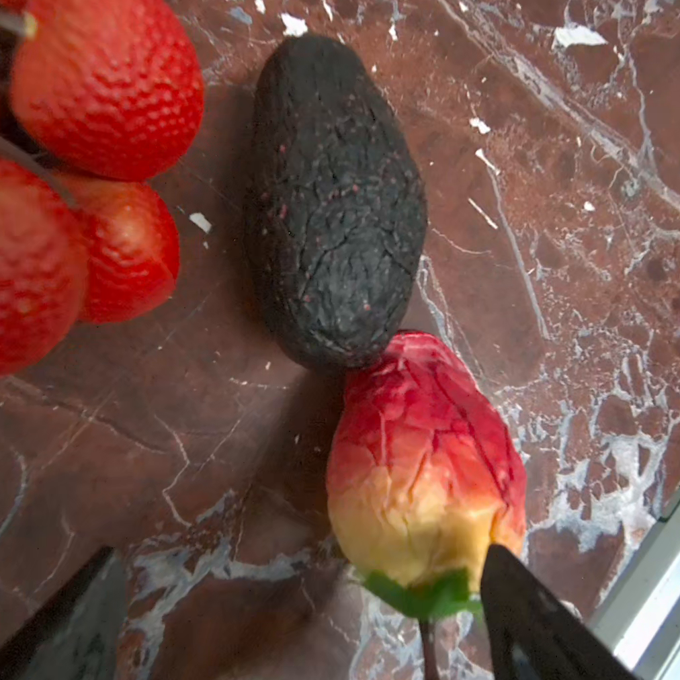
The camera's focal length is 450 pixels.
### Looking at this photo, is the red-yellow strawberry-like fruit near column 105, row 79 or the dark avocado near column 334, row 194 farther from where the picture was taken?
The dark avocado

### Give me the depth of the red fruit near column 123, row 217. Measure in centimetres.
Around 9.5 centimetres

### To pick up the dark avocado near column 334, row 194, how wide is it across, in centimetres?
Around 4.7 centimetres

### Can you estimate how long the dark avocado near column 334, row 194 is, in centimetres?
Around 8.8 centimetres

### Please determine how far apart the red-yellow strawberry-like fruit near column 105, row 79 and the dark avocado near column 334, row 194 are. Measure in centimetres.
Around 5.2 centimetres

